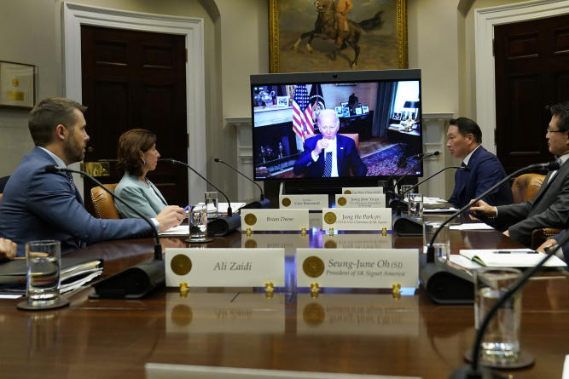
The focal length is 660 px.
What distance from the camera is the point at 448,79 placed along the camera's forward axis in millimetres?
7155

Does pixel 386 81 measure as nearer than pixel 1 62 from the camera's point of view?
No

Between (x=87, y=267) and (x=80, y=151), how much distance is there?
4.43ft

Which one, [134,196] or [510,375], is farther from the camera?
[134,196]

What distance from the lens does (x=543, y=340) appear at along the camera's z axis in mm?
1102

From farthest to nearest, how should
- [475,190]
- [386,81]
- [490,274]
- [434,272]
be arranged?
[386,81]
[475,190]
[434,272]
[490,274]

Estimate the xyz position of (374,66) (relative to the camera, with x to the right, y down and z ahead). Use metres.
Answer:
(0.99, -1.36, 7.24)

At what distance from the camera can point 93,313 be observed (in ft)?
4.49

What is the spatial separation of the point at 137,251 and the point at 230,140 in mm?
5187

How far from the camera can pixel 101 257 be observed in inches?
84.9

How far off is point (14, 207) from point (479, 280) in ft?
6.86

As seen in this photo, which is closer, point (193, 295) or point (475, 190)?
point (193, 295)

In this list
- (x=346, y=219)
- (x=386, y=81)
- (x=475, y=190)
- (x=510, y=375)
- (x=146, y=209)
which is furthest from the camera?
(x=386, y=81)

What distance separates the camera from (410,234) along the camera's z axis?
263 centimetres

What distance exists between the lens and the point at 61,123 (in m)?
2.92

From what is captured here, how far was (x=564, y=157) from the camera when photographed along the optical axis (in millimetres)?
3829

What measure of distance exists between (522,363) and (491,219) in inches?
131

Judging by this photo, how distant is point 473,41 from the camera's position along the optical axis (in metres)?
7.19

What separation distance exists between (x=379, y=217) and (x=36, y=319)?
176 cm

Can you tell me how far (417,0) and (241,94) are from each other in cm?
218

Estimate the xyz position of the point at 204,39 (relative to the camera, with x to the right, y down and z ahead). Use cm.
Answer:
(-90, -168, 739)

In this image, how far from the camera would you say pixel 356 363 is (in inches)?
38.8

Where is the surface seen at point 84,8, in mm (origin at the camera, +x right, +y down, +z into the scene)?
(-1992, -1805, 6601)
